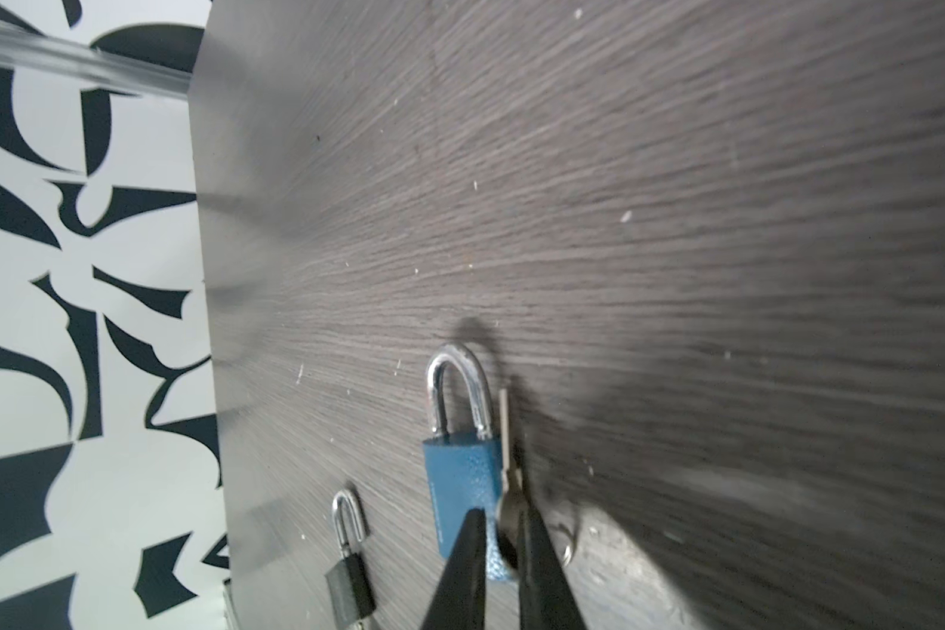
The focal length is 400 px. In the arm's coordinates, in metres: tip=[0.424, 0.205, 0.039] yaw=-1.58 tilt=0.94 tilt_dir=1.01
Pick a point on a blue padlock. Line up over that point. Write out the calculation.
Blue padlock: at (464, 454)
Going straight down, the gripper lands at: (557, 496)
Error right in the picture ~ -0.022 m
Error up in the picture ~ 0.009 m
Picture right, in the arm's axes = (cos(yaw), sin(yaw)) = (cos(-1.58), sin(-1.58)) = (-0.009, -1.000)
Picture up, in the arm's axes = (-sin(yaw), cos(yaw)) = (1.000, -0.009)
Move = error right * picture right + error up * picture up = -0.022 * (-0.009, -1.000) + 0.009 * (1.000, -0.009) = (0.009, 0.022) m
Goal = tip + move = (0.424, 0.205) + (0.009, 0.022) = (0.433, 0.227) m
Length of the move = sqrt(0.009**2 + 0.022**2) = 0.024 m
Lined up before moving (within 0.02 m)? 0.024 >= 0.02, so no
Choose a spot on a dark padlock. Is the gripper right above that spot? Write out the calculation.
Dark padlock: at (353, 604)
Going straight down, the gripper lands at: (557, 496)
Error right in the picture ~ -0.125 m
Error up in the picture ~ -0.094 m
Picture right, in the arm's axes = (cos(yaw), sin(yaw)) = (cos(-1.58), sin(-1.58)) = (-0.009, -1.000)
Picture up, in the arm's axes = (-sin(yaw), cos(yaw)) = (1.000, -0.009)
Move = error right * picture right + error up * picture up = -0.125 * (-0.009, -1.000) + (-0.094) * (1.000, -0.009) = (-0.093, 0.126) m
Goal = tip + move = (0.424, 0.205) + (-0.093, 0.126) = (0.331, 0.331) m
Length of the move = sqrt((-0.093)**2 + 0.126**2) = 0.157 m
Lined up (within 0.02 m)? 0.157 >= 0.02, so no
